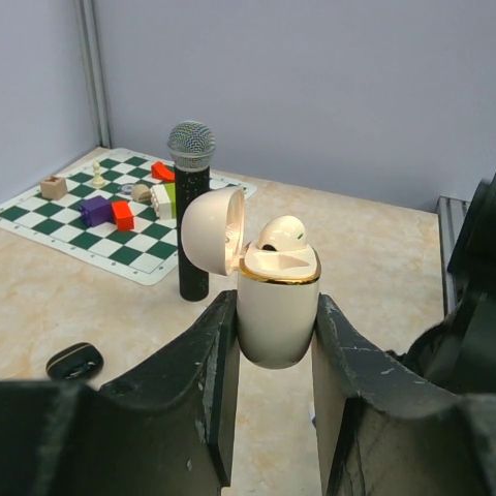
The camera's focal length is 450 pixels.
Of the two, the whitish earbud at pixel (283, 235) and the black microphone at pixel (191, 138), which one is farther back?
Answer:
black microphone
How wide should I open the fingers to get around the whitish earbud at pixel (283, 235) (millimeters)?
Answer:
12
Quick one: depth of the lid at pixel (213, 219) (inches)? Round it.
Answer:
4
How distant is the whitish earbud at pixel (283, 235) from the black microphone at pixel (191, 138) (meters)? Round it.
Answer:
0.37
